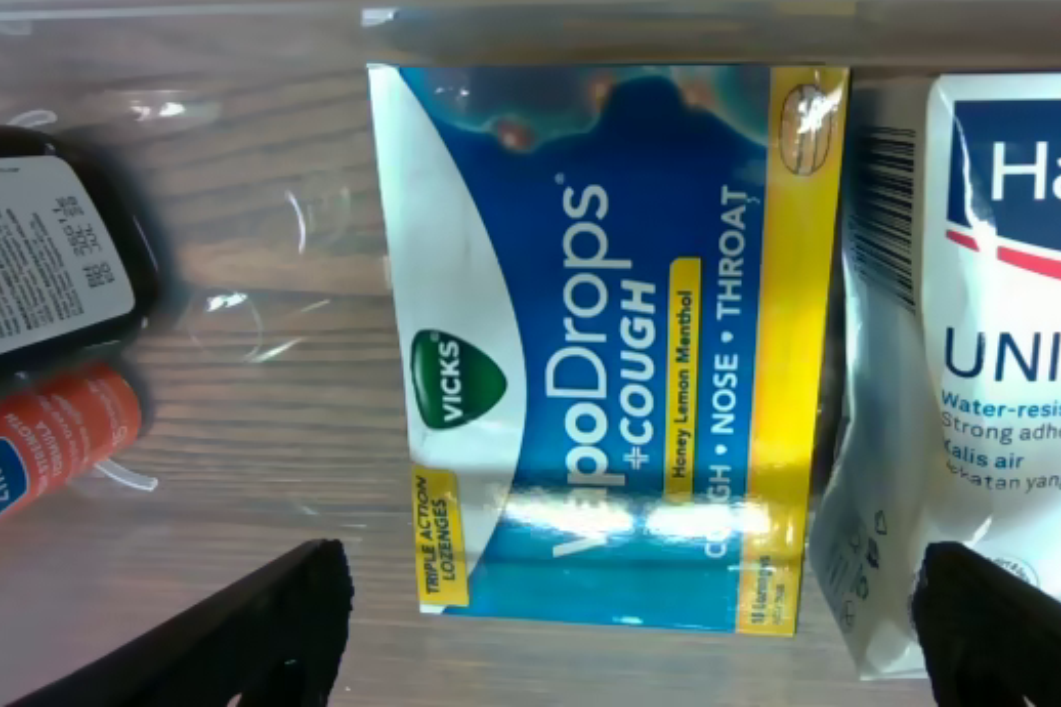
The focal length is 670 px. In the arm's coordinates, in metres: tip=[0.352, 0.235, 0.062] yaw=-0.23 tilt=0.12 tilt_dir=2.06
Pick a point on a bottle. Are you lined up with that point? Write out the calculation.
Bottle: pixel (66, 285)
Where the gripper would land: (637, 465)
Gap right in the picture: about -0.125 m
Gap up in the picture: about 0.027 m
Picture right, in the arm's axes = (cos(yaw), sin(yaw)) = (cos(-0.23), sin(-0.23)) = (0.974, -0.228)
Picture up, in the arm's axes = (-sin(yaw), cos(yaw)) = (0.228, 0.974)
Move = gap right * picture right + gap up * picture up = -0.125 * (0.974, -0.228) + 0.027 * (0.228, 0.974) = (-0.116, 0.055) m
Goal = tip + move = (0.352, 0.235) + (-0.116, 0.055) = (0.236, 0.290) m
Length of the move = sqrt((-0.116)^2 + 0.055^2) = 0.128 m
Lined up (within 0.02 m)? 0.128 >= 0.02, so no
